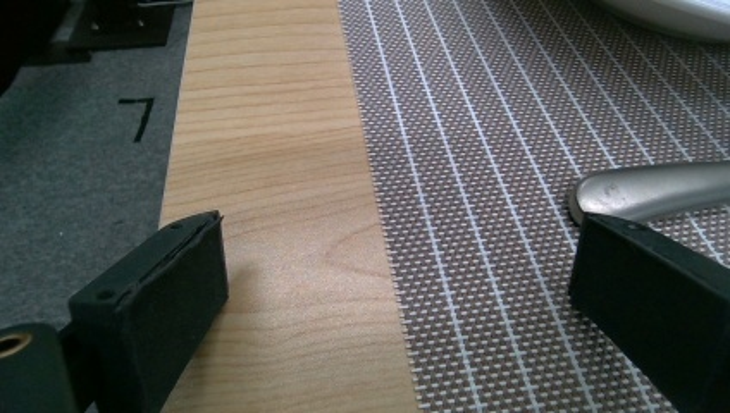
Let me know the depth of the point at pixel 655,191. [centimeters]

10.5

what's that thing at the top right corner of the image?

It's the edge of a smooth white dish, likely a plate or bowl.

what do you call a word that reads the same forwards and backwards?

a palindrome

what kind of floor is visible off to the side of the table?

grey carpet

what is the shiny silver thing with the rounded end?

a metal utensil handle

How far away from the viewer does the striped placemat at pixel 519,172 sit, in centimeters?

11.7

